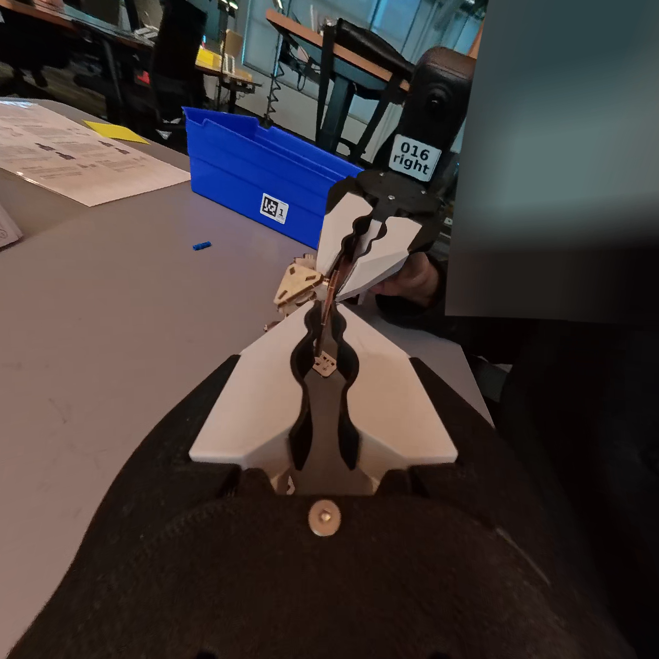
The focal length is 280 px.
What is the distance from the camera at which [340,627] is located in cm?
3.9

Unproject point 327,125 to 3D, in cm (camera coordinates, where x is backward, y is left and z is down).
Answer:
(-140.9, 0.8, -104.2)

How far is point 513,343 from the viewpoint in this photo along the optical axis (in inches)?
13.88

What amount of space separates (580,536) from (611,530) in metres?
0.02

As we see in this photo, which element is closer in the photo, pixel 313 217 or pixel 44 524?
pixel 44 524

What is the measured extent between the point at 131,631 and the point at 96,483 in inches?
5.29

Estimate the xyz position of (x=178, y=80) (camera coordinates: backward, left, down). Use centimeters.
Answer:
(-181.4, 99.2, -163.6)

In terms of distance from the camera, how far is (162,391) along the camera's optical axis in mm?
180

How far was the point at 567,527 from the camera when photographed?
182 millimetres

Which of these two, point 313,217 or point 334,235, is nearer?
point 334,235

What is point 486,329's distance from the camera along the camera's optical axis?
351 millimetres

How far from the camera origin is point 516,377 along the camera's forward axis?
284 mm

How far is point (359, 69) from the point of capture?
1240mm

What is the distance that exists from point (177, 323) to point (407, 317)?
24.6 centimetres

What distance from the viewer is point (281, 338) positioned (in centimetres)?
10.4

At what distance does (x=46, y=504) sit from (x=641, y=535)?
11.91 inches

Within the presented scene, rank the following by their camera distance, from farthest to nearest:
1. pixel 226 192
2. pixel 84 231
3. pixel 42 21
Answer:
pixel 42 21
pixel 226 192
pixel 84 231
